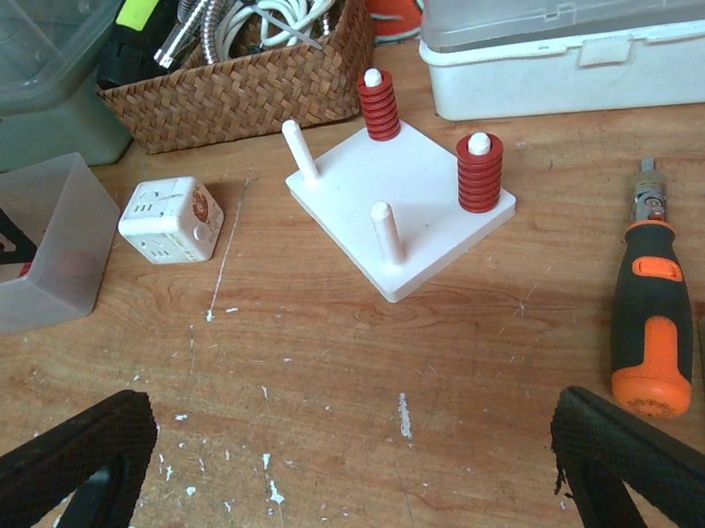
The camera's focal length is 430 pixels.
<question>Teleop here — fingers closer to the wicker basket near (x=199, y=105) or the orange-handled screwdriver near (x=652, y=325)?</question>
<answer>The orange-handled screwdriver.</answer>
<question>Is the small red spring near (x=378, y=99) left or right of the robot hand?</question>
<answer>Right.</answer>
<question>47 centimetres forward along the gripper axis — would that still leave it short of the small red spring near (x=378, y=99)? Yes or no?</question>
<answer>No.</answer>
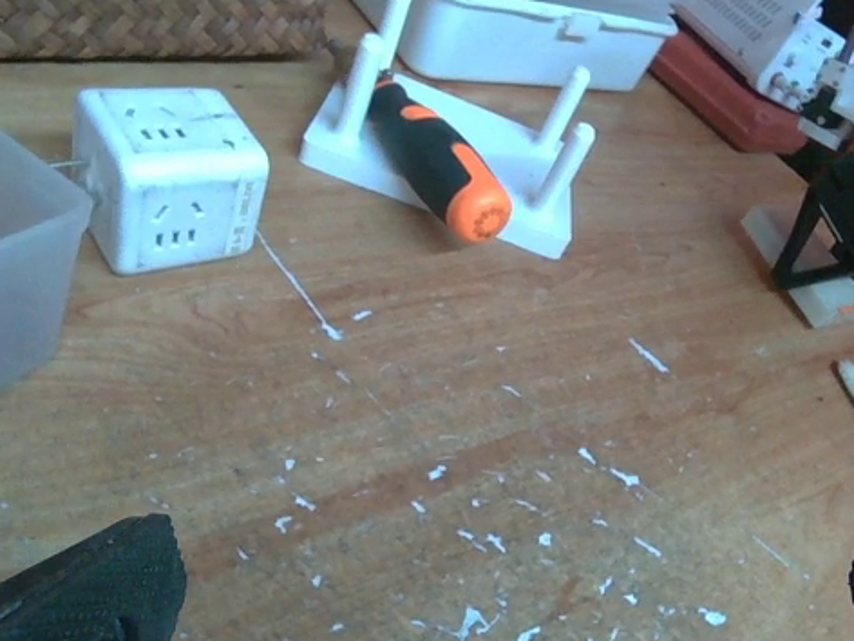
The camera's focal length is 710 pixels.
<question>Is the white power cube near (x=176, y=174) left or right of the robot hand?</question>
<answer>Left.</answer>
<question>10 centimetres forward along the gripper axis — would that still leave it short of the white power cube near (x=176, y=174)? Yes or no?</question>
<answer>Yes.</answer>
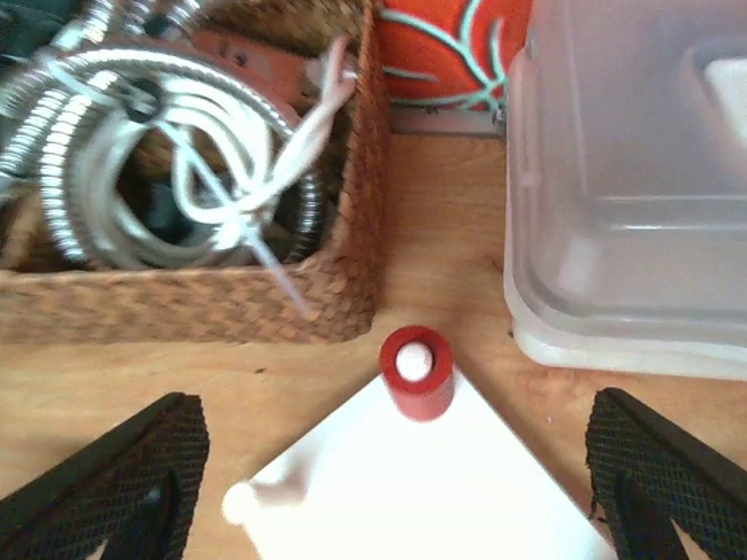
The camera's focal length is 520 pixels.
<question>Is the wicker basket near (x=35, y=302) left or right of the robot hand?</question>
<answer>Left.</answer>
<question>30 centimetres forward along the gripper axis — would that still leave it short of the wicker basket near (x=35, y=302)? Yes or no?</question>
<answer>No.</answer>
